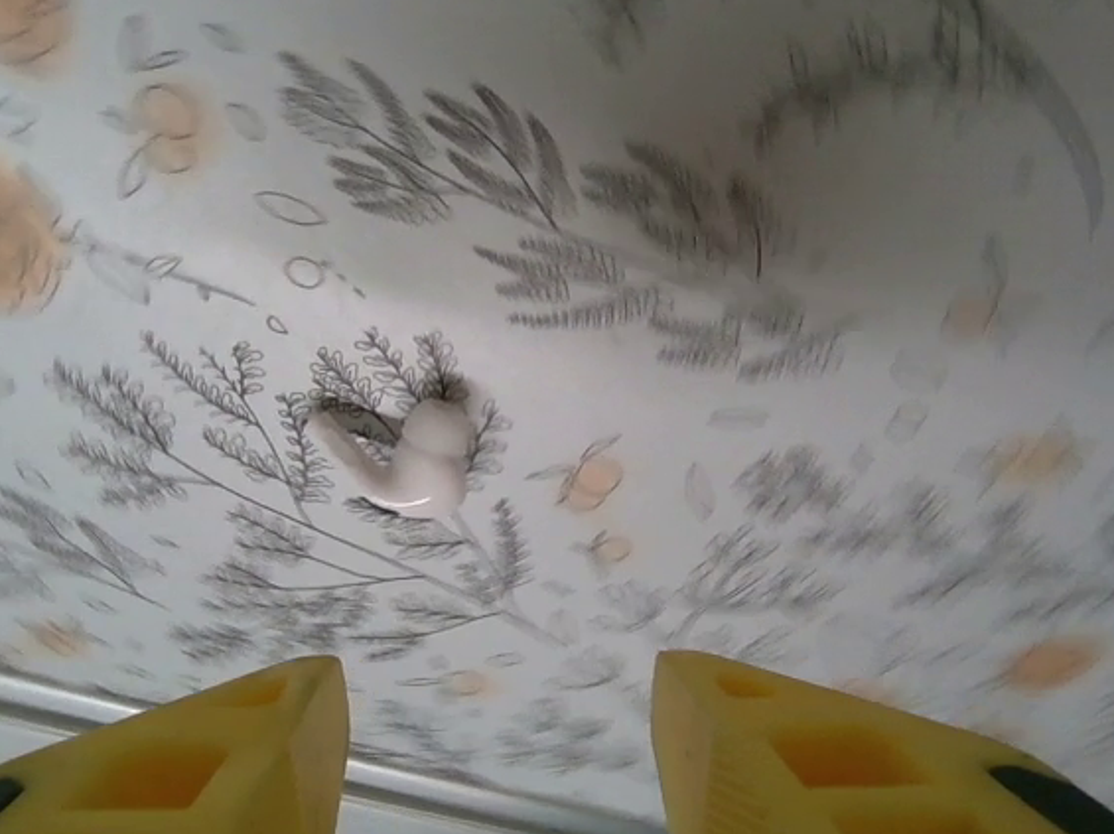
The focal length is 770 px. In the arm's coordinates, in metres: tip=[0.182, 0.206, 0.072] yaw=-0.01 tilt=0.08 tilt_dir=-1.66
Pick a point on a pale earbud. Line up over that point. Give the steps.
Pale earbud: at (420, 484)
Going straight down, the gripper lands at: (496, 417)
Offset right in the image ≈ -0.015 m
Offset up in the image ≈ -0.014 m
Image right, in the arm's axes = (cos(yaw), sin(yaw)) = (cos(-0.01), sin(-0.01)) = (1.000, -0.010)
Image up, in the arm's axes = (-sin(yaw), cos(yaw)) = (0.010, 1.000)
Move = offset right * image right + offset up * image up = -0.015 * (1.000, -0.010) + (-0.014) * (0.010, 1.000) = (-0.015, -0.014) m
New position = tip + move = (0.182, 0.206) + (-0.015, -0.014) = (0.167, 0.192) m
Length of the move = sqrt((-0.015)^2 + (-0.014)^2) = 0.021 m
Already lined up (within 0.02 m)? 0.021 >= 0.02, so no
